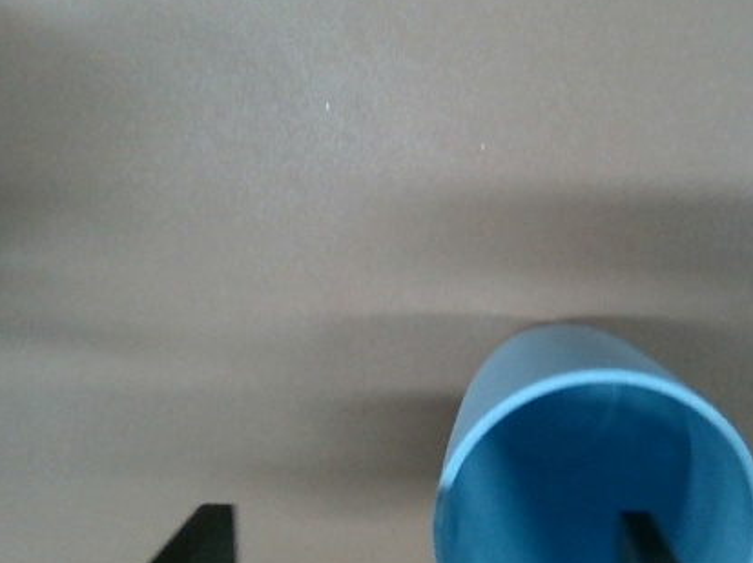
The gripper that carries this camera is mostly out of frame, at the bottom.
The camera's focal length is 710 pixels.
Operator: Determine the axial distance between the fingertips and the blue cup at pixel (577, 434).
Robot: 10.7 centimeters
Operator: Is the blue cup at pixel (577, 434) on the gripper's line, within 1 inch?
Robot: no
